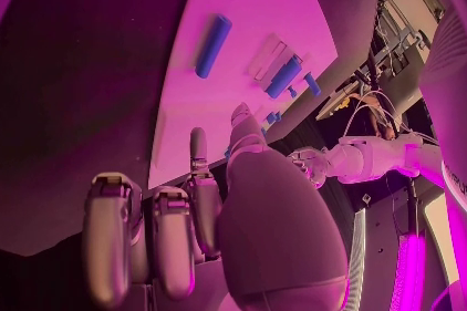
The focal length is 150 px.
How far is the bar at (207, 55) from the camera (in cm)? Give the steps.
Actual size ≈ 4.9 cm
Endpoints: (198, 76), (225, 18)
Size in pixels = √((225 − 198)² + (76 − 18)²) = 64 px
Depth = focal length × actual size ÷ size in pixels = 150 × 4.9 ÷ 64 = 11.5 cm
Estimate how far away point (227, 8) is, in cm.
9.7
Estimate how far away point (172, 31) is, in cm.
9.5
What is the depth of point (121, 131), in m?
0.14
